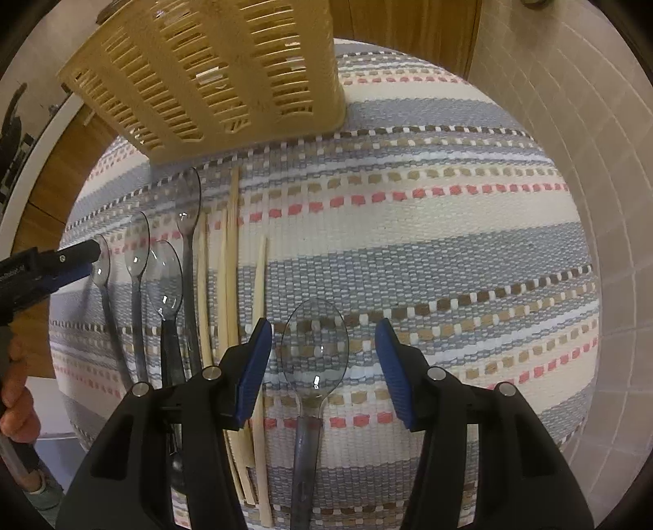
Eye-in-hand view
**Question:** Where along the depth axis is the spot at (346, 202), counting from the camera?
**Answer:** 14.7 cm

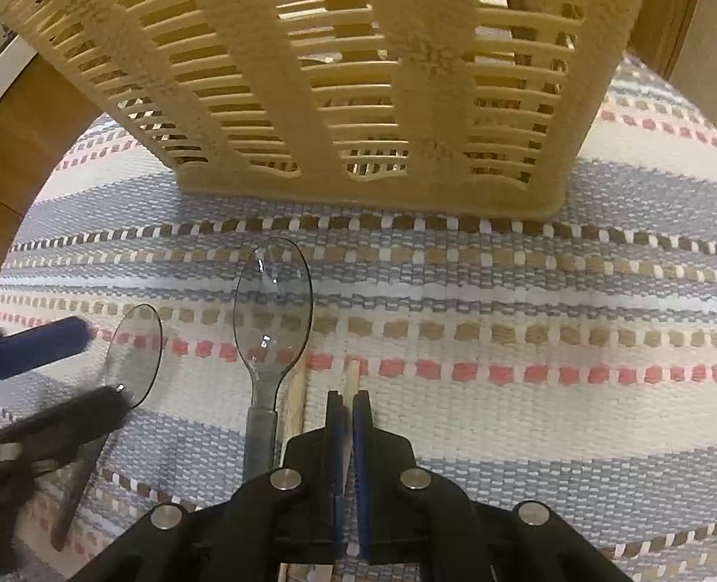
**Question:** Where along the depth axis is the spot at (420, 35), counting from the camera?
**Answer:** 7.1 cm

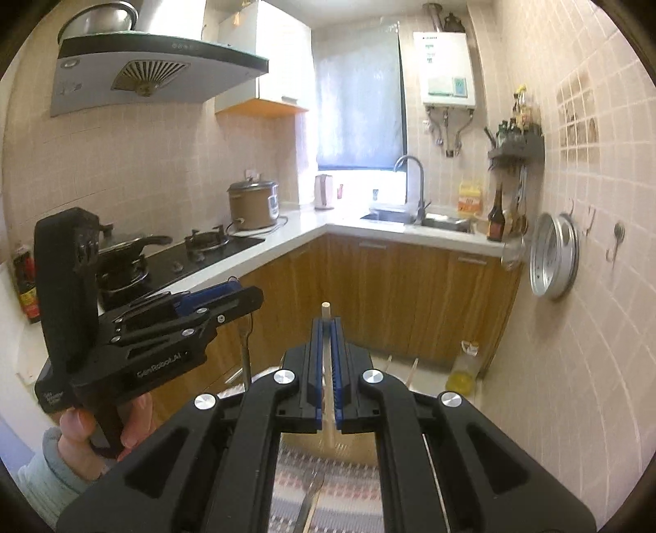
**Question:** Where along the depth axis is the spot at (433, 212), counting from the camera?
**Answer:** 149.9 cm

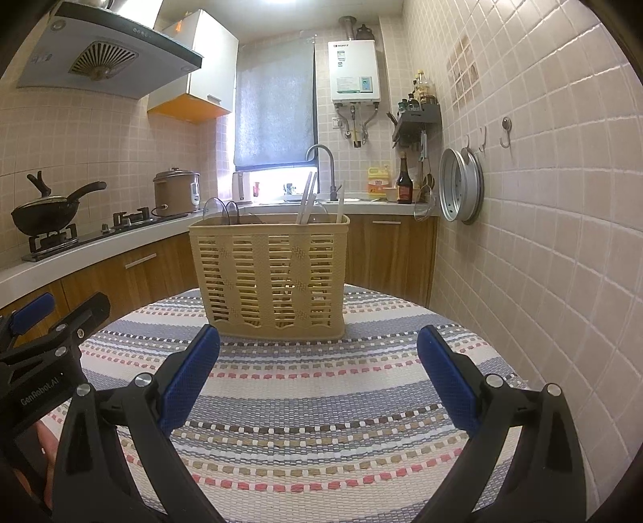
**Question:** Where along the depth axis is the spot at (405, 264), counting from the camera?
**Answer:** 122.8 cm

